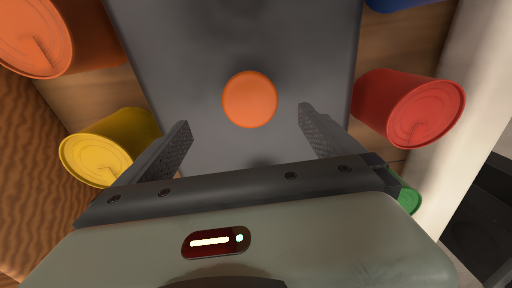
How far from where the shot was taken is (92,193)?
29.9 cm

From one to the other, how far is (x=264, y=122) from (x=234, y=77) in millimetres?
56

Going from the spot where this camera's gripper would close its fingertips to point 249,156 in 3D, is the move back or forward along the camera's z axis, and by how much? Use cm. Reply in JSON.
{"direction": "forward", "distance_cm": 7.5}

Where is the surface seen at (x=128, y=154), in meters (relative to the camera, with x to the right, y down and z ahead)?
(-0.141, 0.012, 0.199)

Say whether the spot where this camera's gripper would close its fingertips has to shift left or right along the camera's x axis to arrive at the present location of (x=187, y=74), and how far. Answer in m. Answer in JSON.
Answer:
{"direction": "left", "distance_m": 0.064}

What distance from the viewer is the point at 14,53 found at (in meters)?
0.150

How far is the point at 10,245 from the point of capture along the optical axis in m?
0.199

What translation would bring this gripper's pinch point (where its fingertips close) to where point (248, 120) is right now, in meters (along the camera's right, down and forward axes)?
(0.004, -0.004, 0.012)

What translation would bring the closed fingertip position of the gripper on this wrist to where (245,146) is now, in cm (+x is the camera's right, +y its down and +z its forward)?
(-0.2, 2.6, 6.6)

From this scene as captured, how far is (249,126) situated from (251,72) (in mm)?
56

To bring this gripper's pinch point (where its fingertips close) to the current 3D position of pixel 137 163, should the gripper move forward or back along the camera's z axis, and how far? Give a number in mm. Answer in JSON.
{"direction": "back", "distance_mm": 68}

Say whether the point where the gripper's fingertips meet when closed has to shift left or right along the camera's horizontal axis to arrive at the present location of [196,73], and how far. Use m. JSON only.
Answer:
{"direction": "left", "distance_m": 0.054}

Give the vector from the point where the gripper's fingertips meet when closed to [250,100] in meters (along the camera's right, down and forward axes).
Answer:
(0.007, -0.023, 0.001)

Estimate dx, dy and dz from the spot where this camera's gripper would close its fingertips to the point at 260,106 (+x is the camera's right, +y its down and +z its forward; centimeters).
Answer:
(1.7, -1.7, 0.5)

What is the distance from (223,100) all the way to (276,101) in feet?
0.180

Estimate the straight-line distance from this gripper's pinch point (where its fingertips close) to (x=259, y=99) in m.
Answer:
0.029

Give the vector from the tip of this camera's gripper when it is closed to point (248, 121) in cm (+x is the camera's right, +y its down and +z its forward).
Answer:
(0.4, -0.3, 1.3)

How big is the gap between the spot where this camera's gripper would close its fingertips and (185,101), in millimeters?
85

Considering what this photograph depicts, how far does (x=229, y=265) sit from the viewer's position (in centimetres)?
4.3

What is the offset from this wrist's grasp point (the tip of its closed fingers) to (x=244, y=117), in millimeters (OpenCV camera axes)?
(0, -7, 10)
